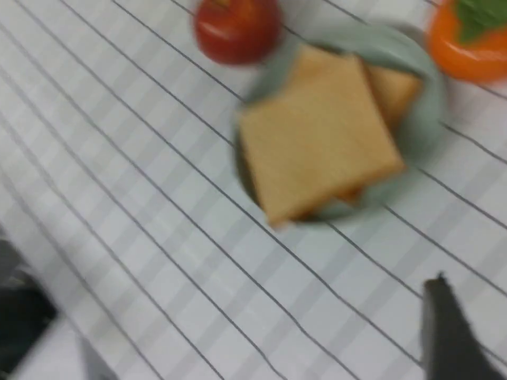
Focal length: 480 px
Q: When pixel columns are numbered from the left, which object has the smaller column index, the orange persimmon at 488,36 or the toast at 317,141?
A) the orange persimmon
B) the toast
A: B
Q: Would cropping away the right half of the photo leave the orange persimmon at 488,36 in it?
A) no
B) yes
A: A
